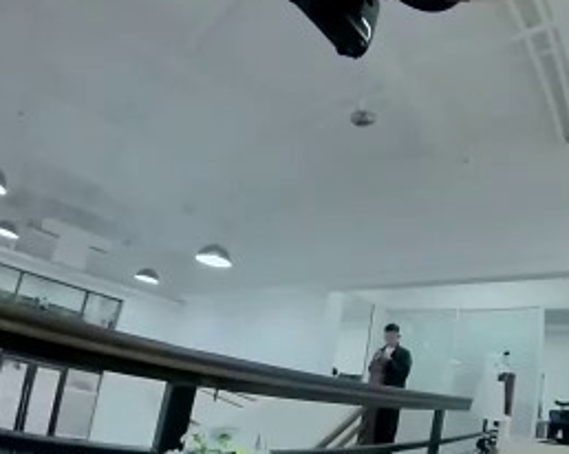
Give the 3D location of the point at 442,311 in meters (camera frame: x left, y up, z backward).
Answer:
(-2.475, -1.253, -4.880)

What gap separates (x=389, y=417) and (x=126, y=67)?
4749mm

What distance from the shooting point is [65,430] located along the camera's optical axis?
5637 mm

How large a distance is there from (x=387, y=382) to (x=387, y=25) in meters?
3.43

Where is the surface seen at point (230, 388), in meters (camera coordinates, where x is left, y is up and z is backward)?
(0.117, -0.361, -0.678)

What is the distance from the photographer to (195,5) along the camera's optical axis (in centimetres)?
256.2

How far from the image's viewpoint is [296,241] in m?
4.86

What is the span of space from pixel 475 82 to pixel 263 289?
13.042 feet

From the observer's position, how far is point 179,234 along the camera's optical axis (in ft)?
21.43

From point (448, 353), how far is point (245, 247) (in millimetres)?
3650

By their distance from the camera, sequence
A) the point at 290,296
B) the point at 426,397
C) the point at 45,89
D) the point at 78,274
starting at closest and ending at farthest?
the point at 426,397, the point at 45,89, the point at 290,296, the point at 78,274

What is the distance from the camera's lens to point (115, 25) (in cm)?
273.9

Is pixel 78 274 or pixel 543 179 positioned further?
pixel 78 274

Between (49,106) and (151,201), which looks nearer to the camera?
(49,106)

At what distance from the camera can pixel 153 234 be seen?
6.66m

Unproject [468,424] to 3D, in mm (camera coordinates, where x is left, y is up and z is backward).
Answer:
(-2461, -2445, -3604)

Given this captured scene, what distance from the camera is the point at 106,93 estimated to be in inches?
138.44

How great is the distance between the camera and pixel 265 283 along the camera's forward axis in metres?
5.02

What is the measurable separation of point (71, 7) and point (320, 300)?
4.47 m

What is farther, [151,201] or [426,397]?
[151,201]

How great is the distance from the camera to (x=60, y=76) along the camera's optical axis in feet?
10.58

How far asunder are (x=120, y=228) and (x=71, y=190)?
138.1cm

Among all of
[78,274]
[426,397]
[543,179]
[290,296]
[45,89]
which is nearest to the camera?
[426,397]
